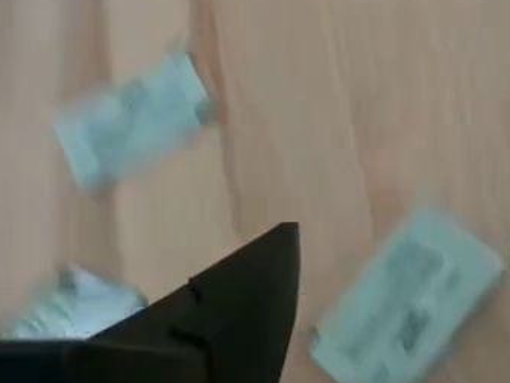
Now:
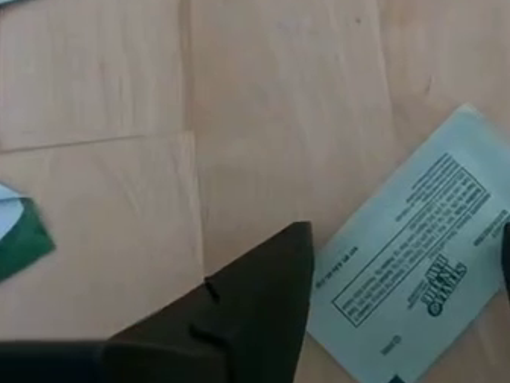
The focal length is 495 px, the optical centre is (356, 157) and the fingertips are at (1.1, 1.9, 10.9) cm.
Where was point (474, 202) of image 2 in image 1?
[433, 269]
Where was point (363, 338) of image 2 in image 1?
[361, 371]
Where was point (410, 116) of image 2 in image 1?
[384, 211]
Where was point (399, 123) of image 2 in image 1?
[376, 215]
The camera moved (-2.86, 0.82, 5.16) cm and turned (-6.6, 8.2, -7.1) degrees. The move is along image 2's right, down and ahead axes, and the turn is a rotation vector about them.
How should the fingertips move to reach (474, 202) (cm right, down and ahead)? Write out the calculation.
In image 1: (433, 269)
Lens distortion: small
With the camera's turn undone = (433, 269) rotated by (6.6, -8.2, 7.1) degrees = (350, 214)
Disparity in x = 350 - 474 = -124 px
Pixels from centre = 350 - 356 = -6 px
Depth = (focal length · move right - pixels from centre · move ahead) / disparity = (495 · (-2.86) - (-6) · 5.16) / (-124) = (-1415.7 - (-30.96)) / (-124) = -1384.74 / (-124) = 11.2 cm
Right of the camera = (x - centre x) · depth / focal length = (474 - 356) · 11.2 / 495 = 2.7 cm
Down from the camera = (y - centre y) · depth / focal length = (202 - 157) · 11.2 / 495 = 1.0 cm
Offset = (right, down, depth) - fingertips = (2.7, 1.0, 11.2) - (1.1, 1.9, 10.9) = (1.6, -0.9, 0.3) cm
If I closed now, would that point be between the fingertips? maybe
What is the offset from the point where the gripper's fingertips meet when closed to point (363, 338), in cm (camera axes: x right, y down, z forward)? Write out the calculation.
In image 1: (361, 371)
Lens distortion: small
With the camera's turn undone = (361, 371) rotated by (6.6, -8.2, 7.1) degrees = (269, 303)
Disparity in x = 269 - 363 = -94 px
Pixels from centre = 269 - 356 = -87 px
Depth = (focal length · move right - pixels from centre · move ahead) / disparity = (495 · (-2.86) - (-87) · 5.16) / (-94) = (-1415.7 - (-448.92)) / (-94) = -966.78 / (-94) = 10.3 cm
Right of the camera = (x - centre x) · depth / focal length = (363 - 356) · 10.3 / 495 = 0.1 cm
Down from the camera = (y - centre y) · depth / focal length = (338 - 157) · 10.3 / 495 = 3.8 cm
Offset = (right, down, depth) - fingertips = (0.1, 3.8, 10.3) - (1.1, 1.9, 10.9) = (-1.0, 1.9, -0.6) cm
If I closed now, would that point be between the fingertips? maybe
